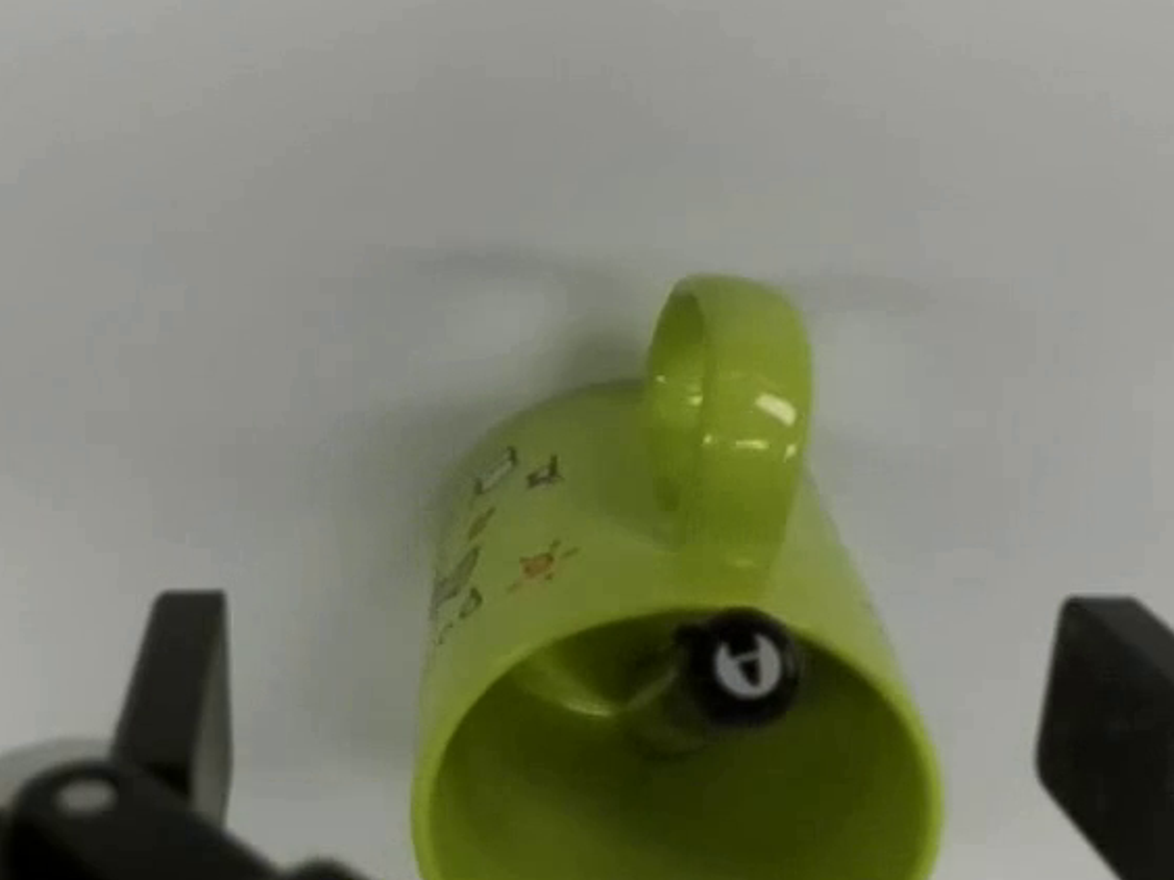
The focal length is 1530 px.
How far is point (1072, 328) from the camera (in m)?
0.304
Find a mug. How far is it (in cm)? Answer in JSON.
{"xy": [626, 853], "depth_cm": 28.8}
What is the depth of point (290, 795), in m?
0.370
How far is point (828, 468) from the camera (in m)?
0.321
